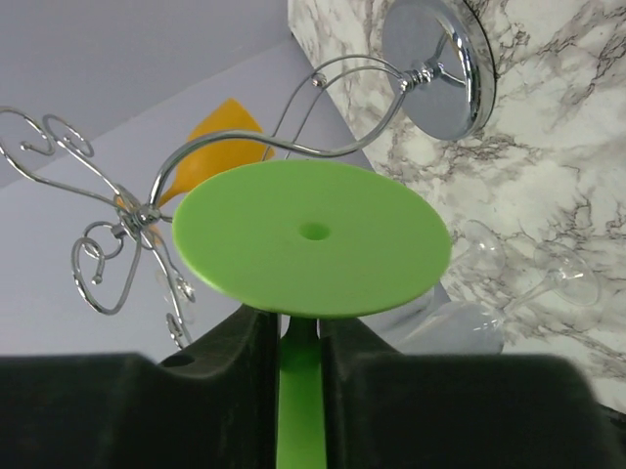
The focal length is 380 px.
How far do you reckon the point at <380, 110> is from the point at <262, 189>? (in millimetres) 465 millimetres
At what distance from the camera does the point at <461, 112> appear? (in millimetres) 347 millimetres
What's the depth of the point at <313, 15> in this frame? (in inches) 23.0 inches
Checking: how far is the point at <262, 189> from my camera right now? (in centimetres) 11.9 centimetres
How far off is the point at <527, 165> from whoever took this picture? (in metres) 0.330 metres
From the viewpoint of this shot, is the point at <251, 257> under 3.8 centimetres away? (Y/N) N
